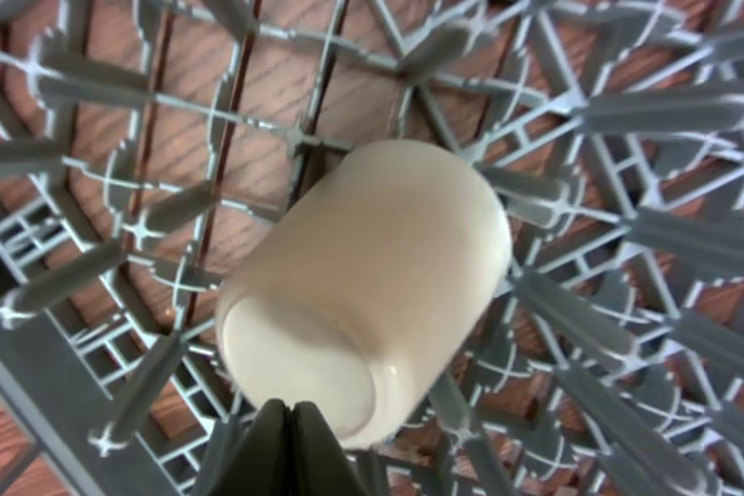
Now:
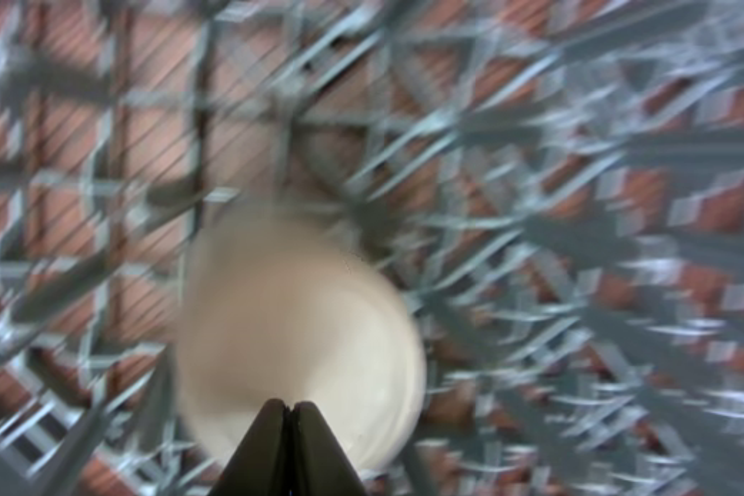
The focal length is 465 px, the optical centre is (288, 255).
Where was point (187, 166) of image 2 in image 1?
[306, 109]
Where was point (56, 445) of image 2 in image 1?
[132, 362]
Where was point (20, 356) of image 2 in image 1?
[111, 271]
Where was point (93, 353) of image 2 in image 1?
[182, 282]
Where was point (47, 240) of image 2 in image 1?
[151, 165]
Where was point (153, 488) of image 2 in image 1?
[213, 421]
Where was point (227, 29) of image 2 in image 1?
out of view
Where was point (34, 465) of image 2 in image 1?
[104, 378]
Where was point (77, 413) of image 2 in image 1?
[154, 337]
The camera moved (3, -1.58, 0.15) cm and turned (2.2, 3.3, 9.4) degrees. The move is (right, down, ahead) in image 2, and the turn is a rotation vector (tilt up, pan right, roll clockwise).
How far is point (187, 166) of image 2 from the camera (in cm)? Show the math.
Same point in image 1: (306, 109)
Lens distortion: small
With the camera's turn undone = (306, 109) rotated by (-2.2, -3.3, -9.4) degrees = (257, 129)
Parallax in x = 257 - 187 = 70 px
Pixels from centre = 257 - 288 = -31 px
Depth = (focal length * move right - pixels from centre * move ahead) / parallax = (465 * 3 - (-31) * 0.15) / 70 = (1395 - (-4.65)) / 70 = 1399.65 / 70 = 20.0 cm
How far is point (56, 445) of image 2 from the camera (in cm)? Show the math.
Same point in image 1: (132, 362)
Lens distortion: small
With the camera's turn undone = (132, 362) rotated by (-2.2, -3.3, -9.4) degrees = (122, 410)
Parallax in x = 122 - 56 = 66 px
Pixels from centre = 122 - 288 = -166 px
Depth = (focal length * move right - pixels from centre * move ahead) / parallax = (465 * 3 - (-166) * 0.15) / 66 = (1395 - (-24.9)) / 66 = 1419.9 / 66 = 21.5 cm
